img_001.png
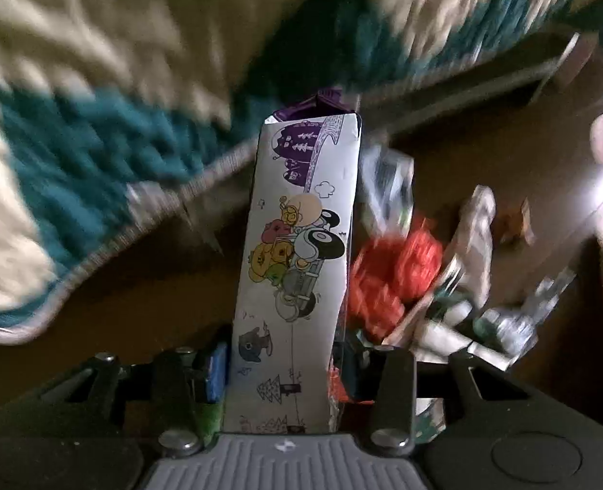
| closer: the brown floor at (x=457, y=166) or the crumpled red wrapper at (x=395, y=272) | the crumpled red wrapper |
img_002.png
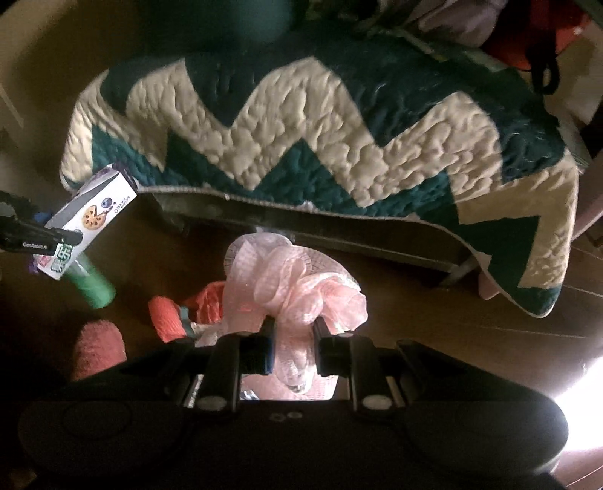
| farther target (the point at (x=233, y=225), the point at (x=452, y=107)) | the point at (x=233, y=225) |
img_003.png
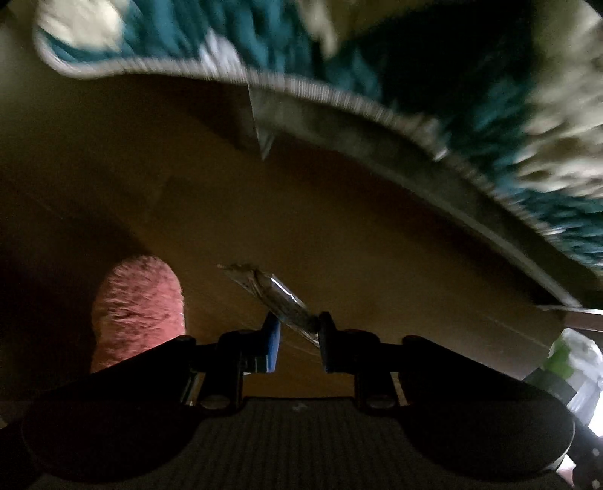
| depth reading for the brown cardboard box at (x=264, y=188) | 0.35 metres |
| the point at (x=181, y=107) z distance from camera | 0.35 metres |
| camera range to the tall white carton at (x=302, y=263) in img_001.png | 0.12 metres |
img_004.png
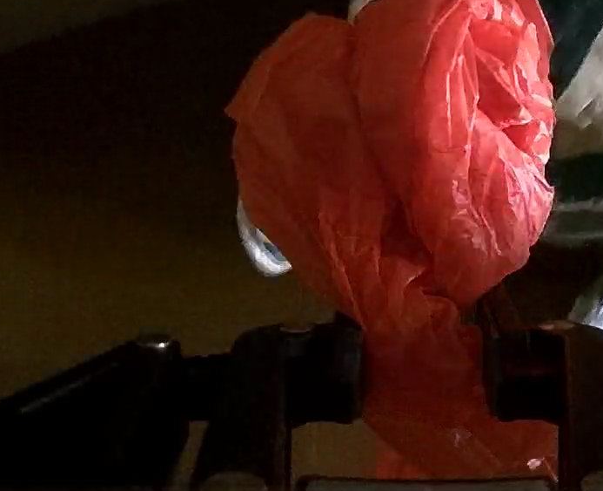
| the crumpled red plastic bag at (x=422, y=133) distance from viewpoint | 0.12 metres |
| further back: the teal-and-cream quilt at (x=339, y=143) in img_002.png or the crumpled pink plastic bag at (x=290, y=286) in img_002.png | the teal-and-cream quilt |
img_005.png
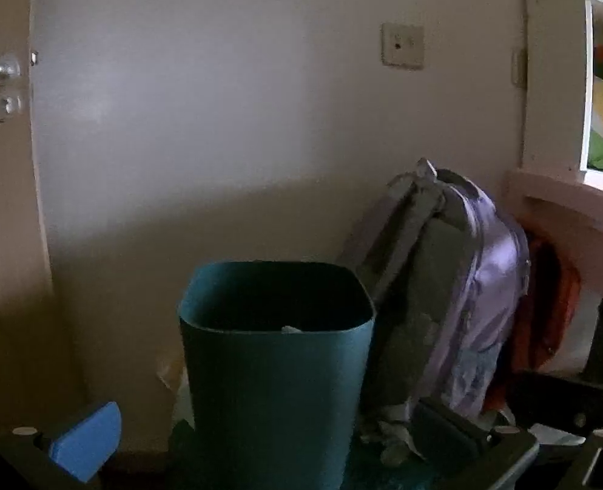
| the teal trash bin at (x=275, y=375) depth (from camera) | 0.46 metres |
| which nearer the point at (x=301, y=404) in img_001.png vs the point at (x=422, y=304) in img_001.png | the point at (x=301, y=404) in img_001.png |
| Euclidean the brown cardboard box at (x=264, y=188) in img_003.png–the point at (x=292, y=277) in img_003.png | 0.12 metres |
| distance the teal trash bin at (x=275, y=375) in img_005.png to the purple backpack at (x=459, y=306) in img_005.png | 0.30 metres |
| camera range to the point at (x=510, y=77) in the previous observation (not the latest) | 0.13 metres |
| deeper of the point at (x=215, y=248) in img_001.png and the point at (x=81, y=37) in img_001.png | the point at (x=215, y=248) in img_001.png |
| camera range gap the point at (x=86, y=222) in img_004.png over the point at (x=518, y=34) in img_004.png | 0.64 metres |
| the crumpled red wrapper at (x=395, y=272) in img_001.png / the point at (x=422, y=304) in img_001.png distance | 0.05 metres |
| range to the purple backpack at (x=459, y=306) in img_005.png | 0.62 metres |
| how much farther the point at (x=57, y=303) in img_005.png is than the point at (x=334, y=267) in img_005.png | 0.12 metres |
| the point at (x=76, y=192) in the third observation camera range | 0.34 metres |
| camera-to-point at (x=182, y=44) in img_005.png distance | 0.76 metres |
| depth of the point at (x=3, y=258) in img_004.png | 0.77 metres |
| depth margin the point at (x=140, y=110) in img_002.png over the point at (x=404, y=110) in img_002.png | 0.04 metres |
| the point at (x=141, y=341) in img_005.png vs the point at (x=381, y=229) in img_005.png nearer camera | the point at (x=381, y=229) in img_005.png |
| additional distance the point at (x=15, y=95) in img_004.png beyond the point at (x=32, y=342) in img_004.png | 0.13 metres |
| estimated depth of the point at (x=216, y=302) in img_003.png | 0.34 metres |
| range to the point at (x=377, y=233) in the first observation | 0.37 metres |
